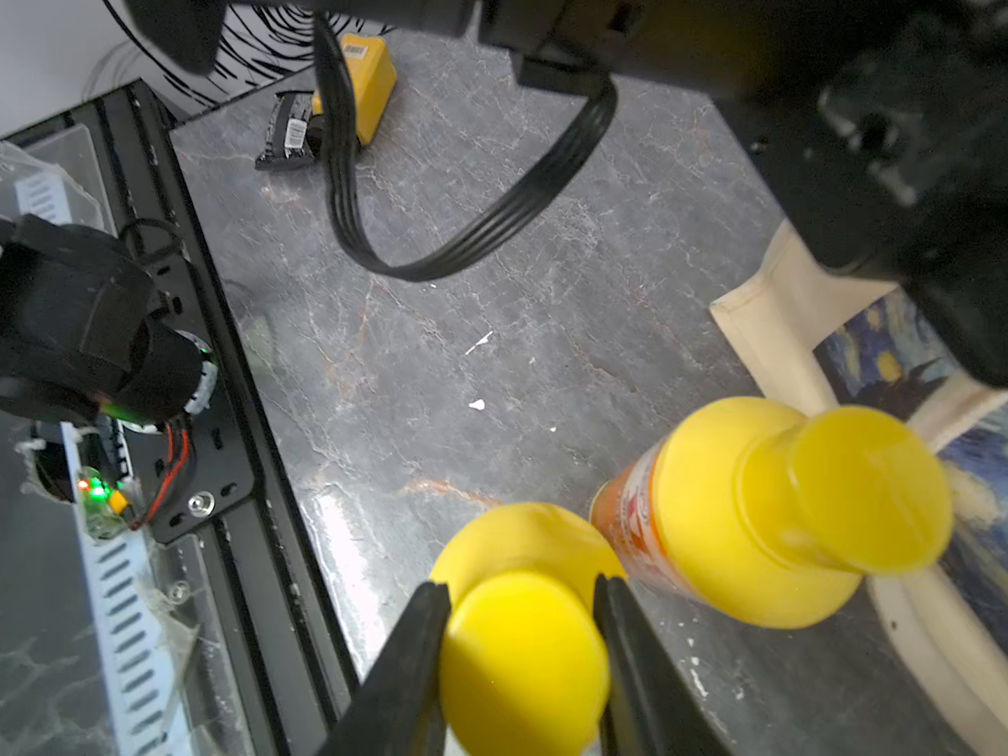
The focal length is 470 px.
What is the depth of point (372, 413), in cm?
33.7
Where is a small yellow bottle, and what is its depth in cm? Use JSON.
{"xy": [772, 504], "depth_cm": 9.2}
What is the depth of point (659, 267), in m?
0.369
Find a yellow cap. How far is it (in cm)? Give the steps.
Position in the image: (865, 474)
Endpoints: (794, 505), (945, 475)
Size in the image = √((945 - 794)² + (505 - 475)²) = 154 px
Actual size ≈ 2.7 cm
Depth = focal length · actual size / size in the image = 470 · 2.7 / 154 = 8.2 cm
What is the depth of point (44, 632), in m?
0.292
